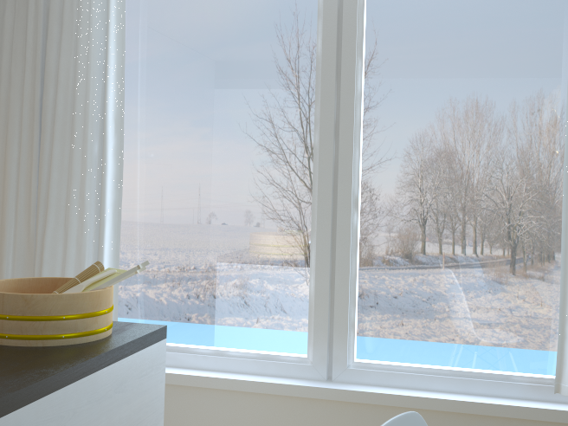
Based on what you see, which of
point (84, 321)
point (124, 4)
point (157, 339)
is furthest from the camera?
point (124, 4)

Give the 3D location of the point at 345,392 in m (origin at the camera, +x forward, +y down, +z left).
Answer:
(3.27, 0.75, -0.26)

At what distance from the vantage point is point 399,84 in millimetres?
3315

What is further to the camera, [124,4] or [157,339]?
[124,4]

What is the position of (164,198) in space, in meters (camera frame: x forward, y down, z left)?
(3.59, -0.07, 0.56)

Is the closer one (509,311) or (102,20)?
(509,311)

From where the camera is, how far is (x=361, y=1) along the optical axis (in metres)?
3.33

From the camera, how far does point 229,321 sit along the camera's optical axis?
3.53 m

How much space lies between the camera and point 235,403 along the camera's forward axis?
344 cm

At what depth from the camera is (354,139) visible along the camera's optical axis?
336 centimetres

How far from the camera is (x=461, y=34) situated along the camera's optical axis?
3247 mm

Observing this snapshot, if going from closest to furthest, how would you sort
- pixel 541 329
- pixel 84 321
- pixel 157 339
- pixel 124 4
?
pixel 84 321 → pixel 157 339 → pixel 541 329 → pixel 124 4

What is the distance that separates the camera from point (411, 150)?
3312 mm

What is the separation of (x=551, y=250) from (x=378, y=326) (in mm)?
793

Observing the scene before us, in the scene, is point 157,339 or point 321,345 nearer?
point 157,339

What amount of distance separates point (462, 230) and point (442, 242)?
102mm

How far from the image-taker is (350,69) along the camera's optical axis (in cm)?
333

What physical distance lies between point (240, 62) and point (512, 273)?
1.51 metres

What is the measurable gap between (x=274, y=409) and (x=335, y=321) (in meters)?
0.47

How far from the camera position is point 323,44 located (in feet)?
11.0

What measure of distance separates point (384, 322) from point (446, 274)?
34 cm

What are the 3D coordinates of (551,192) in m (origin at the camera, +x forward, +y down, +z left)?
(3.18, -0.09, -1.11)

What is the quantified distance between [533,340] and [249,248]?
4.20ft
